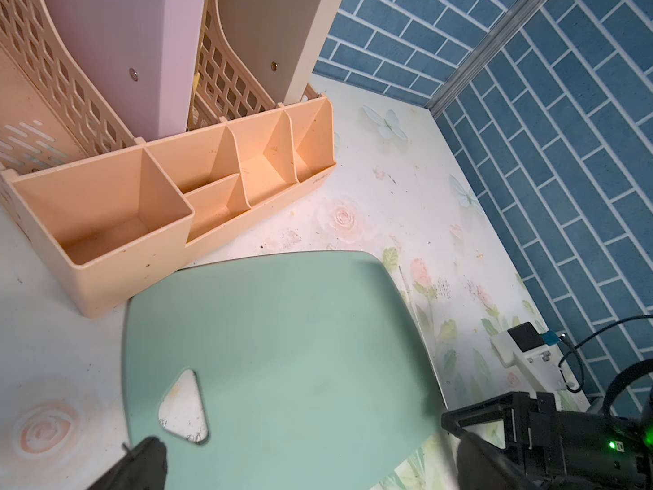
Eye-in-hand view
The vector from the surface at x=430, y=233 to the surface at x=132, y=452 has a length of 0.546 metres.
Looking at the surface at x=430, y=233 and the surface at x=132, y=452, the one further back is the surface at x=430, y=233.
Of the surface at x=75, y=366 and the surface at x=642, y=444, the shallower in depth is the surface at x=75, y=366.
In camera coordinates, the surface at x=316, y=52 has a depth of 0.309 metres.
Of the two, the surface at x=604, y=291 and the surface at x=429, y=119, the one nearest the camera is the surface at x=604, y=291.
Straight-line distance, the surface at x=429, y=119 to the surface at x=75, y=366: 0.827 metres.
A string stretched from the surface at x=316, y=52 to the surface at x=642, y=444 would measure 0.431 metres.
